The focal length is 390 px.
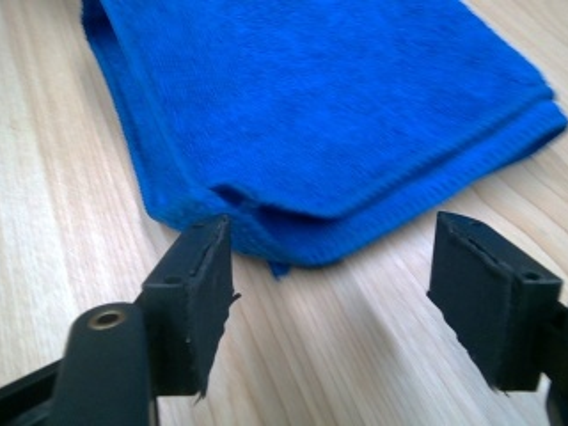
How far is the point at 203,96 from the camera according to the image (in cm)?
15.2

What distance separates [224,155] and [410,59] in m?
0.086

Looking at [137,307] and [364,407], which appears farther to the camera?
[364,407]

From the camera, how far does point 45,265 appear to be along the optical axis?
0.430 ft

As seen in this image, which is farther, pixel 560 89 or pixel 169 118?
pixel 560 89

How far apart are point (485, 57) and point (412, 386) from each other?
4.98 inches

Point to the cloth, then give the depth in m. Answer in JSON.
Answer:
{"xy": [316, 107], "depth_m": 0.149}

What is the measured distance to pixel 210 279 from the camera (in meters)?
0.076

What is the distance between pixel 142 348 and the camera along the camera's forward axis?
2.22 inches

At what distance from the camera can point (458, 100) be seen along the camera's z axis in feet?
0.469

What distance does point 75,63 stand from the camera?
0.583 feet

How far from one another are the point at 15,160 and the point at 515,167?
19.8 centimetres

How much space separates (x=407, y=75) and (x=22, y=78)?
0.165 meters

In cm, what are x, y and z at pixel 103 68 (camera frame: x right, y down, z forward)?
(-7.6, -6.2, 16.7)

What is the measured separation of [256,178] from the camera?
5.30 inches

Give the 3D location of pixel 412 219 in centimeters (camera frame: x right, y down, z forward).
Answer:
(4.5, 0.2, 13.3)

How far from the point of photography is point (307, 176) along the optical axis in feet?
0.444

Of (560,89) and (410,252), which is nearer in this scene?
(410,252)
